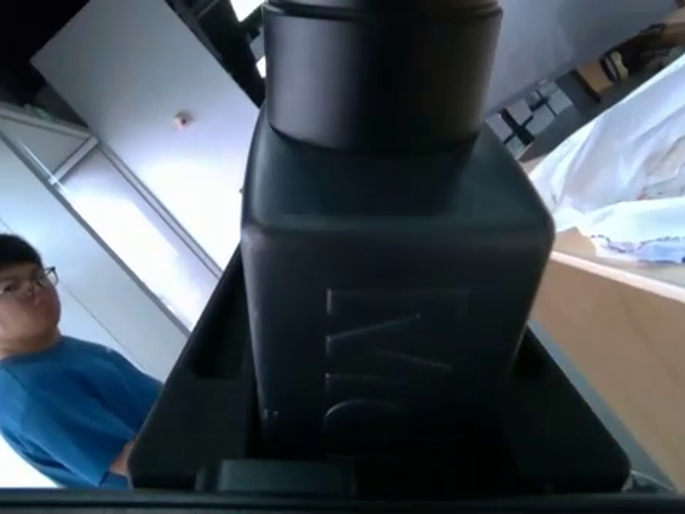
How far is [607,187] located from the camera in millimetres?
528

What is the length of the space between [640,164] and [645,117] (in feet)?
0.166

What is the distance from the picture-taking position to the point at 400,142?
2.50 inches

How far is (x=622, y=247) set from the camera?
0.427 meters

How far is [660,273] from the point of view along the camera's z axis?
1.273 ft

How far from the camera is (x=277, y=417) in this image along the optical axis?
0.232 ft

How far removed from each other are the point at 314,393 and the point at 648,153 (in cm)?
58.1

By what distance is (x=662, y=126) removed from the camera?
1.686ft

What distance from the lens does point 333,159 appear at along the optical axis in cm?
6.4

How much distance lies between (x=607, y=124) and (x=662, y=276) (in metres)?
0.217

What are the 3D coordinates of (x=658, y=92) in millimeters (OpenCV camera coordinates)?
(334, -175, 503)

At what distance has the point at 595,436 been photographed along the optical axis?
0.240ft

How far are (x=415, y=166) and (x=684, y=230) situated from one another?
1.324ft

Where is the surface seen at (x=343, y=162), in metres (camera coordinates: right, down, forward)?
(0.000, -0.013, 0.063)

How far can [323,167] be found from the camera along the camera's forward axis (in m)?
0.062

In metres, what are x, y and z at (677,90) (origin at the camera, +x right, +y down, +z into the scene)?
(0.348, -0.174, 0.495)
